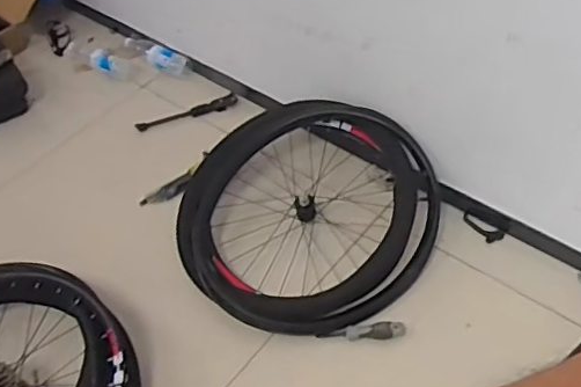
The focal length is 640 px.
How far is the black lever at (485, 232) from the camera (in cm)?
144.0
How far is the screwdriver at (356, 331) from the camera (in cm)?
127.8
